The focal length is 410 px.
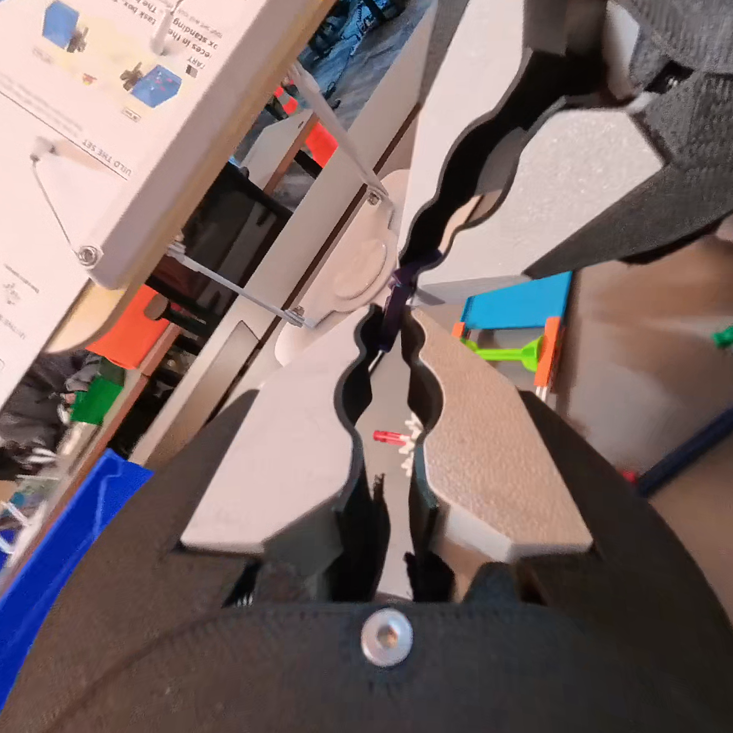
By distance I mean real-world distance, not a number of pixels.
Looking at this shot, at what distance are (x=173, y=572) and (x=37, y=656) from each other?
0.053 feet

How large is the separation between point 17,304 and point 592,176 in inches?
12.26

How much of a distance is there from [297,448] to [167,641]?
35mm

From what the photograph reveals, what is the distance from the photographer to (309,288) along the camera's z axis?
43.6 centimetres

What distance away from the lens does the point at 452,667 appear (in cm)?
4.8

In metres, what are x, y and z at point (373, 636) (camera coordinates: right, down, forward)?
(0.001, 0.033, 0.052)

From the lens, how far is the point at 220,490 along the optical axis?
7.4 centimetres

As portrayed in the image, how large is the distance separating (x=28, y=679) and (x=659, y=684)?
0.073 m

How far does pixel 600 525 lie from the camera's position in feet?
0.212

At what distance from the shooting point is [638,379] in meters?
0.170

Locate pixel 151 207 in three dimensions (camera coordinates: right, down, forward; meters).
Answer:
(-0.119, -0.090, 0.236)

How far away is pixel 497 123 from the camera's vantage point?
106 mm

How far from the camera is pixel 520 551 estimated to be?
6.2cm

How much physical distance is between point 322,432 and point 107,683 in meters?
0.046

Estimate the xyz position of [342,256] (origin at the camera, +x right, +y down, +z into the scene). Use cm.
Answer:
(-2.1, -11.2, 41.4)

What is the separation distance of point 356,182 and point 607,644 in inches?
19.71

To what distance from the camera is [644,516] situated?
0.065 meters

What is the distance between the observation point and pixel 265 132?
80.58 inches
